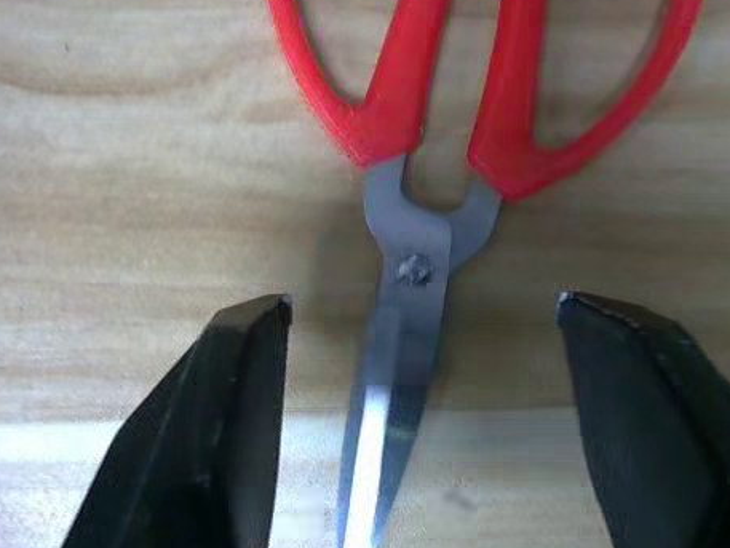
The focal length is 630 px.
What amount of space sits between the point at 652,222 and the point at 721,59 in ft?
0.124

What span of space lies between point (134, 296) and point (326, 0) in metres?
0.070

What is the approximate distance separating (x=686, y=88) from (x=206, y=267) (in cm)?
10.3

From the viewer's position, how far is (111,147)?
0.409 ft

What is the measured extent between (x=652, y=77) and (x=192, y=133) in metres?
0.092

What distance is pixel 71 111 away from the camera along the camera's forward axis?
0.125 metres

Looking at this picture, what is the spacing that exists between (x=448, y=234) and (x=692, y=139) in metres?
0.055

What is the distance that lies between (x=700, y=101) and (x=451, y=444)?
0.086 metres

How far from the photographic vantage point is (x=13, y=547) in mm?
121

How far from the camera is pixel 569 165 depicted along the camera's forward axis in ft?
0.399

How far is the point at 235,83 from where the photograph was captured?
12.5 centimetres

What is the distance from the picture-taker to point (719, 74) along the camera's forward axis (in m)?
0.127

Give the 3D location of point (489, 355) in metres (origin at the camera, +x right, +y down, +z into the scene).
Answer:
(0.024, 0.016, 0.122)

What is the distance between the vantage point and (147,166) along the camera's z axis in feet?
0.408

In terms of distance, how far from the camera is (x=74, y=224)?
0.405 ft

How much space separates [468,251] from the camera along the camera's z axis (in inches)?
4.73

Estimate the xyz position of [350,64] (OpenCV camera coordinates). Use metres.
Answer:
(-0.003, -0.042, 0.126)

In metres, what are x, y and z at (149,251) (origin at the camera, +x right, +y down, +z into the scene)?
(-0.042, -0.004, 0.123)
